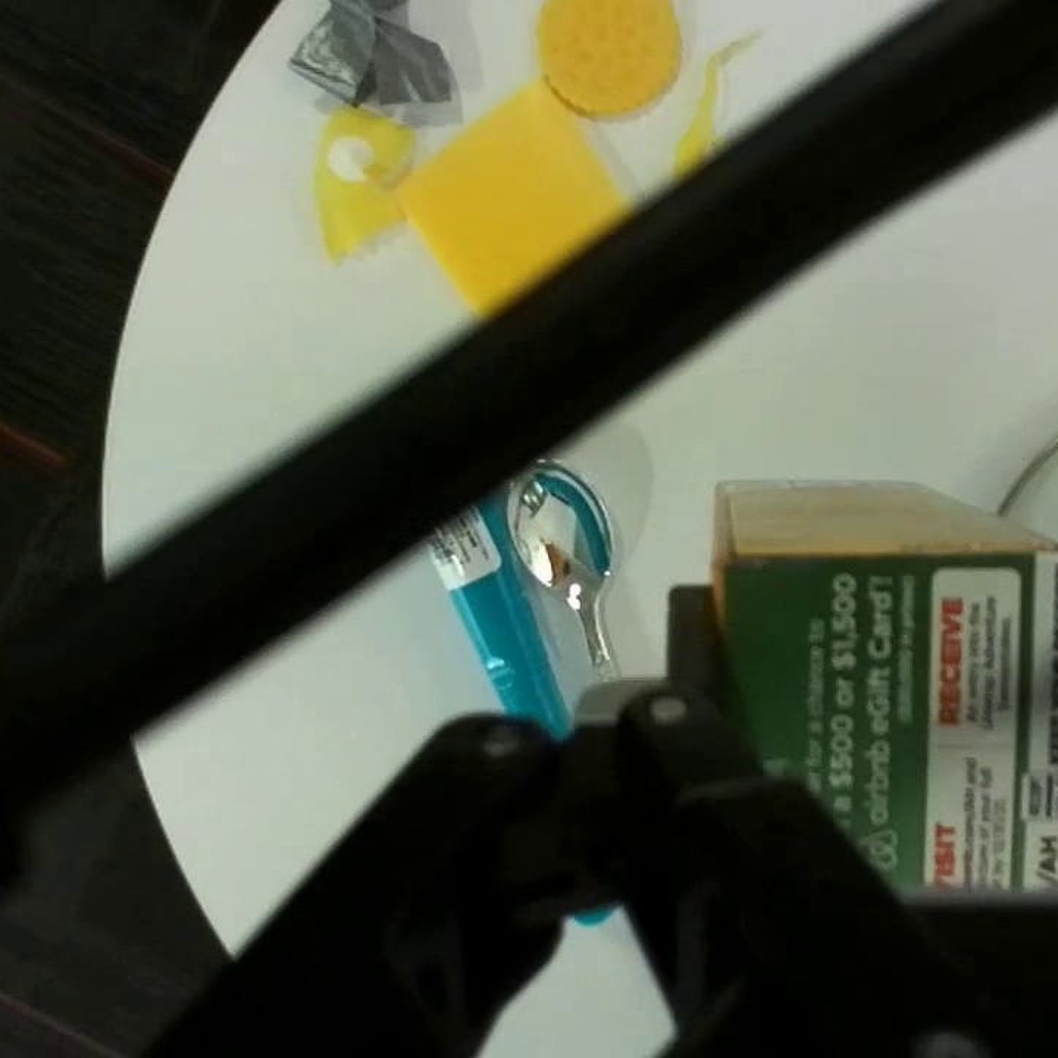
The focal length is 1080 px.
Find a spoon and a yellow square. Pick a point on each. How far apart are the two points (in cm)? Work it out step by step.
Spoon: pixel (560, 519), depth ≈ 37.0 cm
Yellow square: pixel (509, 200), depth ≈ 36.6 cm
Gap in the image plane ≈ 11.0 cm
Depth gap = 37.0 - 36.6 = 0.4 cm
Straight-line distance = sqrt(gap in the image plane^2 + depth gap^2) = sqrt(11.0^2 + 0.4^2) = 11.0 cm
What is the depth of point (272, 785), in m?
0.416
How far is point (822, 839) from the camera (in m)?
0.095
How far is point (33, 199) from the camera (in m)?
1.094
